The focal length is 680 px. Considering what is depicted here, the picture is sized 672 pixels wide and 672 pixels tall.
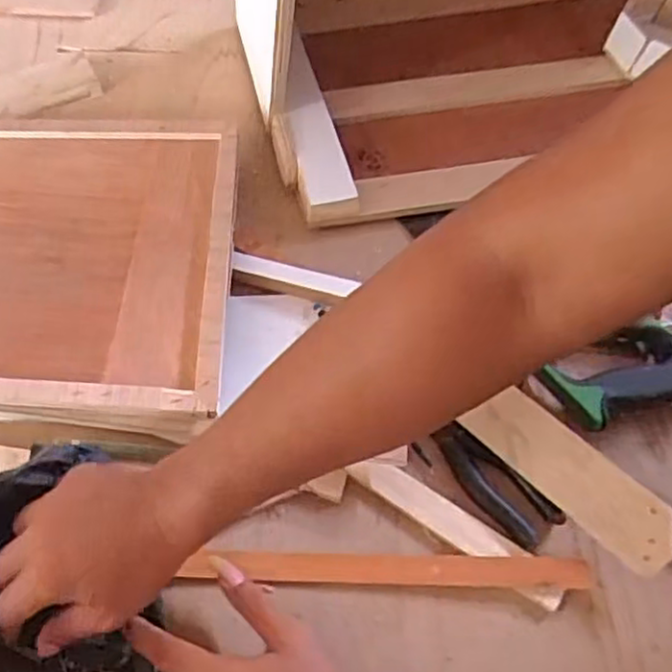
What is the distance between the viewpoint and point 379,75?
90.8cm

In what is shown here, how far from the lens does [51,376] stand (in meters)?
0.532

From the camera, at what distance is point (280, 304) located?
63.4 cm

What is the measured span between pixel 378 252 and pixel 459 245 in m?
0.318

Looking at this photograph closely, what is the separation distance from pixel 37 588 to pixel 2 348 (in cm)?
22.8

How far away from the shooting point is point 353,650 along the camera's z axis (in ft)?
1.671

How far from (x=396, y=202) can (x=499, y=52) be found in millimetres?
384

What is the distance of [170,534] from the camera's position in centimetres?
40.9

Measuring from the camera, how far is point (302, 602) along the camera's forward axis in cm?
51.8

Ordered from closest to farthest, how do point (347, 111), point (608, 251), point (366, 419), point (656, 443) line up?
point (608, 251) → point (366, 419) → point (656, 443) → point (347, 111)

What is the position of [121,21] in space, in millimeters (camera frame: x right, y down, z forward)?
(-272, -404, 805)

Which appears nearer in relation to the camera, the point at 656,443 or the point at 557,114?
the point at 656,443

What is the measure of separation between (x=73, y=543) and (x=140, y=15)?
2.227 feet

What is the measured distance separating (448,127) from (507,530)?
0.418 metres

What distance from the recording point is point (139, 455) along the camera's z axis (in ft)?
1.804

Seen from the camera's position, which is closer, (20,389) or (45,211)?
(20,389)

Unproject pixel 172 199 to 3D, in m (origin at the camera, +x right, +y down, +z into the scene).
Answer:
(-0.159, -0.134, 0.638)

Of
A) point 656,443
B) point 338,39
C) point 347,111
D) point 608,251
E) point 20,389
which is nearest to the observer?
point 608,251

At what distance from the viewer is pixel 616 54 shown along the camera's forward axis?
2.639 ft

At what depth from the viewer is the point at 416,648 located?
51.7cm

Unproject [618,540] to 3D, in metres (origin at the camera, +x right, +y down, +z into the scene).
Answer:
(0.186, 0.136, 0.539)

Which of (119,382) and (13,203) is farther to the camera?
(13,203)

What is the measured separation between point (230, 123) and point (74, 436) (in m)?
0.360
